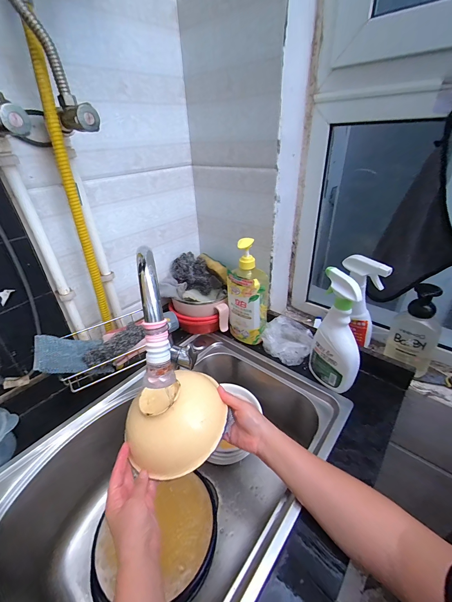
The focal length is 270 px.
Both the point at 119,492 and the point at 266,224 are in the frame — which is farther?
the point at 266,224

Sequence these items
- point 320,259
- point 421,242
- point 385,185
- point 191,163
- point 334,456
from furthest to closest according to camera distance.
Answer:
point 320,259, point 385,185, point 191,163, point 421,242, point 334,456

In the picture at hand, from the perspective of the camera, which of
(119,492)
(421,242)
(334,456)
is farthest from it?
(421,242)

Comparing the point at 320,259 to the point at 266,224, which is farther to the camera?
the point at 320,259

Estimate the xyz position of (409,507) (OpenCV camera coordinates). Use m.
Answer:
(0.460, 0.516, 0.669)

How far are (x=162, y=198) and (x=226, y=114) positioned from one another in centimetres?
23.0

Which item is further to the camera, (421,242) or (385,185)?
(385,185)

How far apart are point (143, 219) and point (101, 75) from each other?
0.866 feet

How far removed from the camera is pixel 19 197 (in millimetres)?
429

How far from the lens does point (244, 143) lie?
57.7 cm

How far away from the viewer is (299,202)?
0.653 meters

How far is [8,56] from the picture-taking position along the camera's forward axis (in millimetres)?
388

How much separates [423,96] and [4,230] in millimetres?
757

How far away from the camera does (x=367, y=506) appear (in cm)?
34.4

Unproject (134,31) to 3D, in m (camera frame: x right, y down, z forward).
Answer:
(-0.169, -0.499, 0.495)

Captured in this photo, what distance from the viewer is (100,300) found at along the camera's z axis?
0.550m

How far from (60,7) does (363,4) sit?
1.503 feet

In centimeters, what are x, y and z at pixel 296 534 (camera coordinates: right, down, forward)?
(9.6, 31.7, 36.3)

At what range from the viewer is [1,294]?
1.534 ft

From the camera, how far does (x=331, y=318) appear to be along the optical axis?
0.513 metres

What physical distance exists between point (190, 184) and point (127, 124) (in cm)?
20.2

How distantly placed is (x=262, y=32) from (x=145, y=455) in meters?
0.734

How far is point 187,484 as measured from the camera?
0.483m
